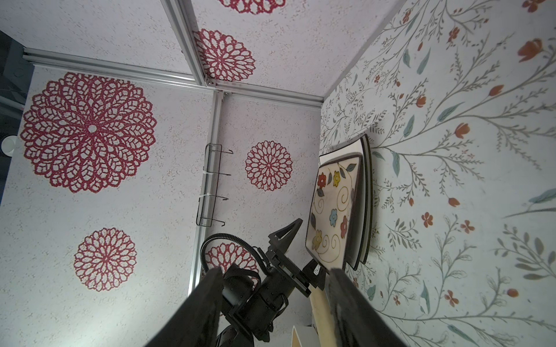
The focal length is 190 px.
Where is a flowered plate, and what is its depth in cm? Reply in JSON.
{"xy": [334, 193], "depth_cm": 42.2}
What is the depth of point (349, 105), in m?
0.48
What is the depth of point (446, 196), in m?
0.22
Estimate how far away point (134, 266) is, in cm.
58.9
